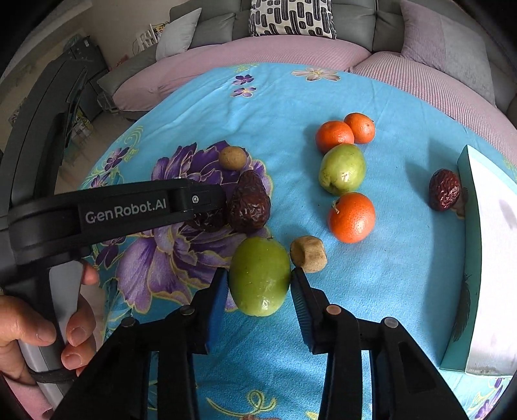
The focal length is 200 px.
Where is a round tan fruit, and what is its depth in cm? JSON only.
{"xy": [232, 158], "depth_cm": 17.4}
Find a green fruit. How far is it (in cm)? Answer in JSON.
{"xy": [260, 276], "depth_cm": 10.5}
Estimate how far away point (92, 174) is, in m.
0.256
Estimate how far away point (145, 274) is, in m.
0.149
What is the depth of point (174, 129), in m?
0.250
